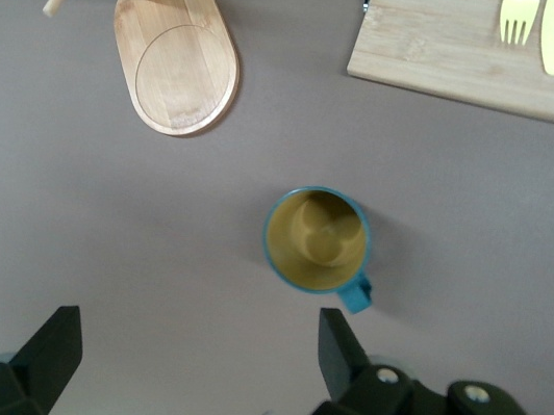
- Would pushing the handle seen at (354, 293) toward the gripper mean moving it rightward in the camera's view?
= no
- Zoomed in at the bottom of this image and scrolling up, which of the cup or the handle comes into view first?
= the handle
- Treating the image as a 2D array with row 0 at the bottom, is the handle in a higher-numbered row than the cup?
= no
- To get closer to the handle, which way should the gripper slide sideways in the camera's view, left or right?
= right
